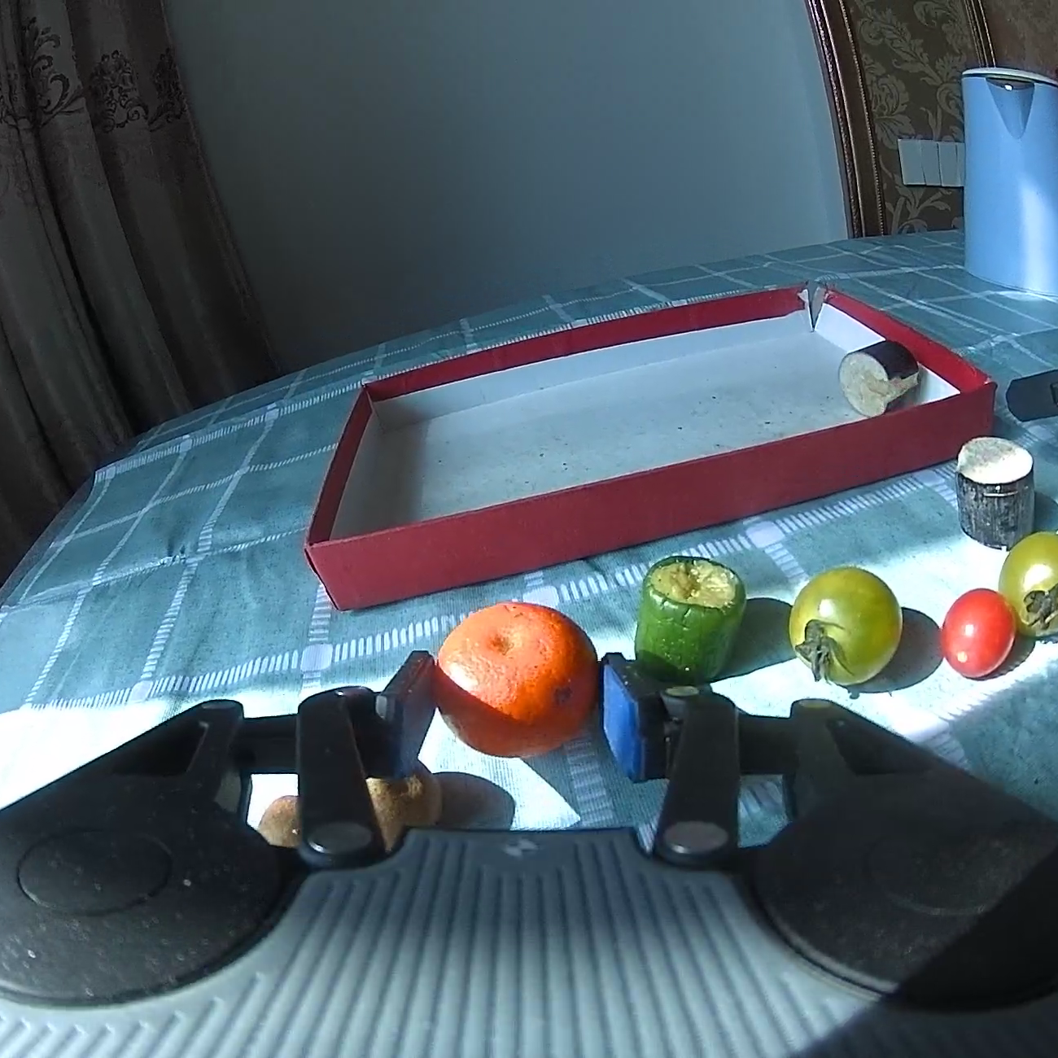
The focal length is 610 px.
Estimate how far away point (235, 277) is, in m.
1.123
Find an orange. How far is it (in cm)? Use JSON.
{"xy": [513, 676], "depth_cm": 14.1}
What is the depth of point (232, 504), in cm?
35.4
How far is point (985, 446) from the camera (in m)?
0.184
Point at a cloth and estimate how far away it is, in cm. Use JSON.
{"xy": [129, 571], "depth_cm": 31.4}
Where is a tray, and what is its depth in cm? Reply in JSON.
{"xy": [614, 521], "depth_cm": 22.4}
